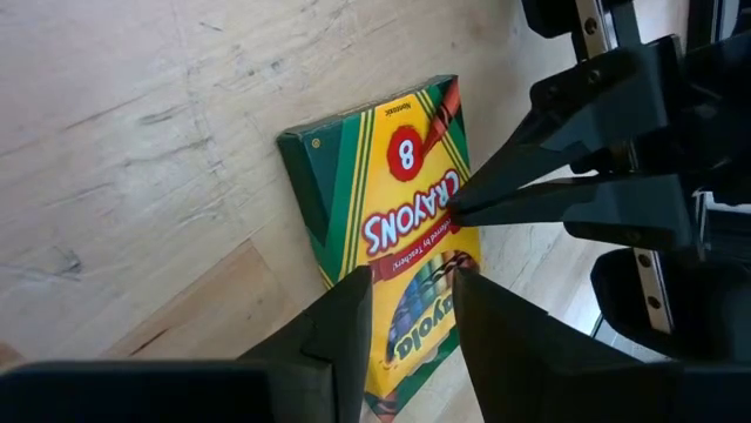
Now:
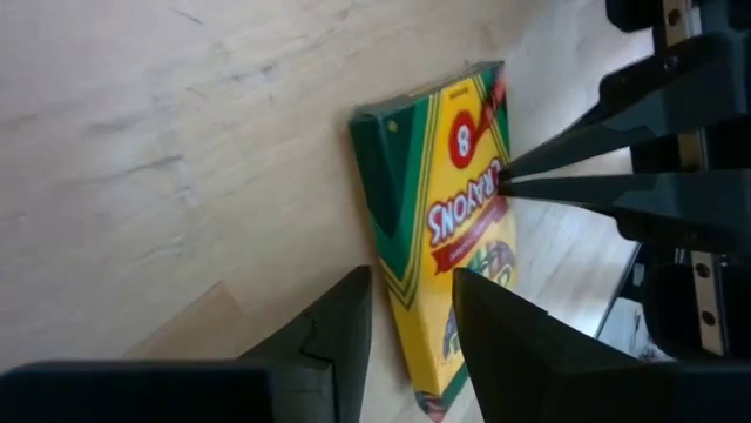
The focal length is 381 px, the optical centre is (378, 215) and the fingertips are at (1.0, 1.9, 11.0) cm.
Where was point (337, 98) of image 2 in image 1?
[335, 85]
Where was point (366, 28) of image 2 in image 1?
[358, 24]
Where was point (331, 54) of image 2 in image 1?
[328, 48]
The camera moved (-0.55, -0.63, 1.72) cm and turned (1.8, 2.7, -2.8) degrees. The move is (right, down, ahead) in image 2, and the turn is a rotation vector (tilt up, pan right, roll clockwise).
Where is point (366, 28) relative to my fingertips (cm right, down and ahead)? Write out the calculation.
Match in image 1: (358, 24)
Lens distortion: small
Corrected for the turn = (358, 24) rotated by (-1.8, -2.7, 2.8) degrees = (349, 37)
Parallax in x = 349 - 366 = -17 px
Pixels from centre = 349 - 378 = -29 px
Depth = (focal length * move right - pixels from centre * move ahead) / parallax = (381 * (-0.55) - (-29) * 1.72) / (-17) = (-209.55 - (-49.88)) / (-17) = -159.67 / (-17) = 9.4 cm
Right of the camera = (x - centre x) * depth / focal length = (366 - 378) * 9.4 / 381 = -0.3 cm
Down from the camera = (y - centre y) * depth / focal length = (28 - 215) * 9.4 / 381 = -4.6 cm
From the fingertips = (right, down, depth) - fingertips = (-0.3, -4.6, 9.4) - (1.0, 1.9, 11.0) = (-1.3, -6.5, -1.6) cm
Would closing now pinch that exact spot? no
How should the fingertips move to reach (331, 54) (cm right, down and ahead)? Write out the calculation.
Match in image 1: (328, 48)
Lens distortion: small
Corrected for the turn = (328, 48) rotated by (-1.8, -2.7, 2.8) degrees = (318, 58)
Parallax in x = 318 - 331 = -13 px
Pixels from centre = 318 - 378 = -60 px
Depth = (focal length * move right - pixels from centre * move ahead) / parallax = (381 * (-0.55) - (-60) * 1.72) / (-13) = (-209.55 - (-103.2)) / (-13) = -106.35 / (-13) = 8.2 cm
Right of the camera = (x - centre x) * depth / focal length = (331 - 378) * 8.2 / 381 = -1.0 cm
Down from the camera = (y - centre y) * depth / focal length = (54 - 215) * 8.2 / 381 = -3.5 cm
From the fingertips = (right, down, depth) - fingertips = (-1.0, -3.5, 8.2) - (1.0, 1.9, 11.0) = (-2.0, -5.4, -2.8) cm
Would closing now pinch that exact spot? no
